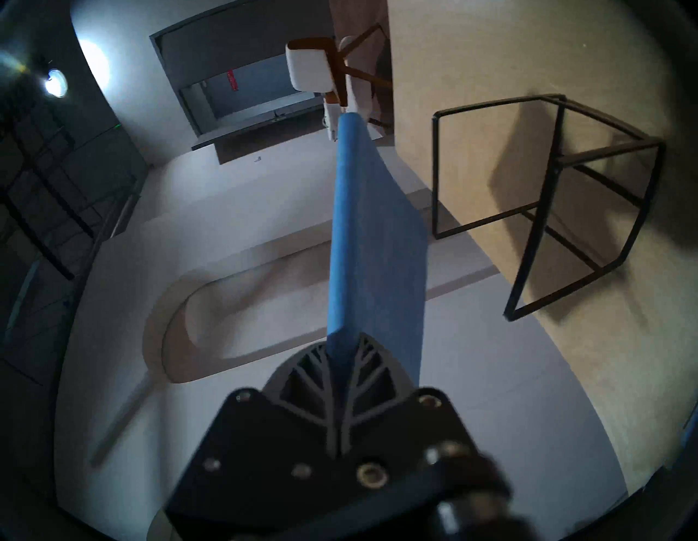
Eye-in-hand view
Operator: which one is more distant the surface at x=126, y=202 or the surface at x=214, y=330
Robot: surface at x=126, y=202
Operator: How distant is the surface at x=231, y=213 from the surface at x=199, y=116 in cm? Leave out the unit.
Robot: 364
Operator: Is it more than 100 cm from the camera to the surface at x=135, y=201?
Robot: Yes
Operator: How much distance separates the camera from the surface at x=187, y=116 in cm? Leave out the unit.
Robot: 318
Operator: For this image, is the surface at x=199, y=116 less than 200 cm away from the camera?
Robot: No
